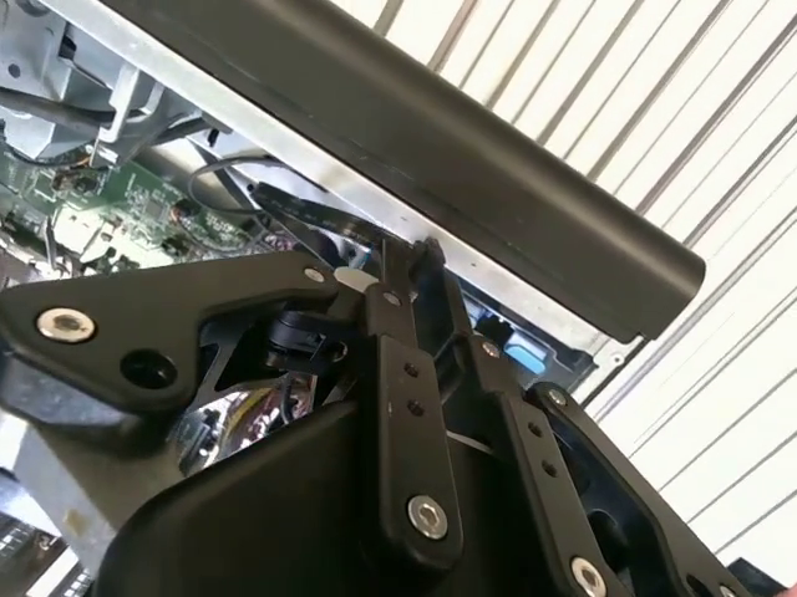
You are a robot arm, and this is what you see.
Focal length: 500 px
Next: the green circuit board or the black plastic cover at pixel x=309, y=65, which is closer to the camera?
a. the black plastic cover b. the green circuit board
a. the black plastic cover
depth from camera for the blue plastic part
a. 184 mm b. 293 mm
a. 184 mm
